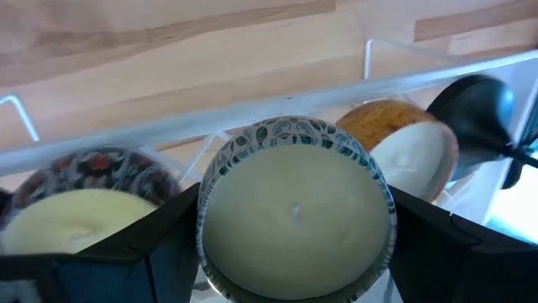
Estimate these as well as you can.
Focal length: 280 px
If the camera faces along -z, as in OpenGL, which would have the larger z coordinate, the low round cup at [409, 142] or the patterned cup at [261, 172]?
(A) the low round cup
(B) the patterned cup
(B)
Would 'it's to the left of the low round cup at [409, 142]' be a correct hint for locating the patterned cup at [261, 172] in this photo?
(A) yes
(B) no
(A)
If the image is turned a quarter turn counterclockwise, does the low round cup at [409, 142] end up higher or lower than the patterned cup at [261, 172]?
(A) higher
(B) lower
(A)
